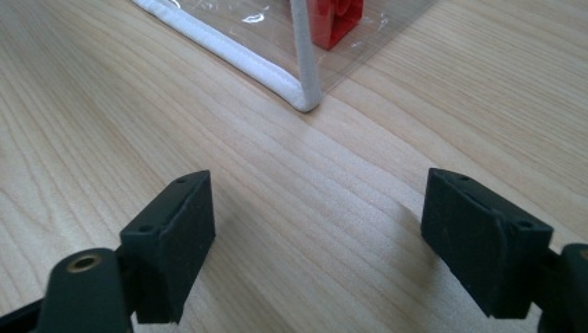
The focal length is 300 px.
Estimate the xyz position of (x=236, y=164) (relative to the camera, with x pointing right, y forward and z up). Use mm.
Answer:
(-22, 116, 1)

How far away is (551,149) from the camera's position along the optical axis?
4.71 inches

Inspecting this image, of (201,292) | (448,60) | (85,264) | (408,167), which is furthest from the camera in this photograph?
(448,60)

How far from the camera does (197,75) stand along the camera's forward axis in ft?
0.459

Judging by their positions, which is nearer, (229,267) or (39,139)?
(229,267)

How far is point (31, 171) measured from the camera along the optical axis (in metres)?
0.115

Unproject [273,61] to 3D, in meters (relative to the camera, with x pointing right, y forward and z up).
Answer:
(-0.009, 0.144, 0.050)

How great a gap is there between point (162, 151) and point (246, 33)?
7.6 centimetres

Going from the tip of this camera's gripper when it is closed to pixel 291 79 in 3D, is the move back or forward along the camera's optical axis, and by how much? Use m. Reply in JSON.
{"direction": "forward", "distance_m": 0.018}

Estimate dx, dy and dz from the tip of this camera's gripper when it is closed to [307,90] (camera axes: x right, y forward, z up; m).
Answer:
(-0.003, 0.010, 0.037)

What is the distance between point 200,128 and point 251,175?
0.032 meters

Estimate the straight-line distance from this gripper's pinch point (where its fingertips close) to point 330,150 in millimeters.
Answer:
16

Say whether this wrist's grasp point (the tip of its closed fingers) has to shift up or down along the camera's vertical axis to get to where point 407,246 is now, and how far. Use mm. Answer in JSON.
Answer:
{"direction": "down", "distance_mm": 20}

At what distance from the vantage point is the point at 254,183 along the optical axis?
0.112 m

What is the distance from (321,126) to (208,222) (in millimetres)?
63

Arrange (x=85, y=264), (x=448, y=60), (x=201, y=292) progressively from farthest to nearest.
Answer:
(x=448, y=60) > (x=201, y=292) > (x=85, y=264)

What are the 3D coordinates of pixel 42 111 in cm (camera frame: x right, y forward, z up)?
(-10.9, 12.9, 2.4)

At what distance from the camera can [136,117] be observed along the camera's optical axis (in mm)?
128

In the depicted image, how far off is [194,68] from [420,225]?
0.119 meters

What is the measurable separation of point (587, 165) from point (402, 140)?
0.070 meters

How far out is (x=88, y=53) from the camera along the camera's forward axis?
5.83 inches

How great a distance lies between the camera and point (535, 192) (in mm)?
110

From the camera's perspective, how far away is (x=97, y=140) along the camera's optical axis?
122 millimetres

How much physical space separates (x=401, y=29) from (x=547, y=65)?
0.231 ft

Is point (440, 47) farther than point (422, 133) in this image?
Yes

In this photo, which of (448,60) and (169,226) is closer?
(169,226)

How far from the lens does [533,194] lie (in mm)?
110
